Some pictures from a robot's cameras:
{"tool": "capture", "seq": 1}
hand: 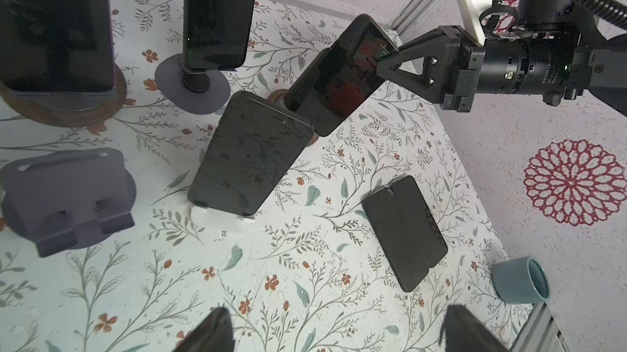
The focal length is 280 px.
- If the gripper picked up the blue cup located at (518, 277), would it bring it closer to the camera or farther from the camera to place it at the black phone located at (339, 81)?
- Closer
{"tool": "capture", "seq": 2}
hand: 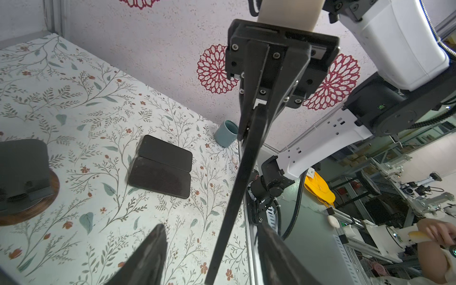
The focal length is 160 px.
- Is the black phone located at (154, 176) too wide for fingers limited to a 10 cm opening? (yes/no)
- No
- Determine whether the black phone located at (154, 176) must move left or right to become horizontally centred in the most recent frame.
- Right
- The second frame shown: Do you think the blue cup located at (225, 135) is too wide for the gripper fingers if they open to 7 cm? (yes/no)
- Yes
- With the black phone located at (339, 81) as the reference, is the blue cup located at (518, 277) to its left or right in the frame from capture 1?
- Right
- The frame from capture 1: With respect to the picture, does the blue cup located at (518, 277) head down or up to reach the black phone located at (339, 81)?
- Up
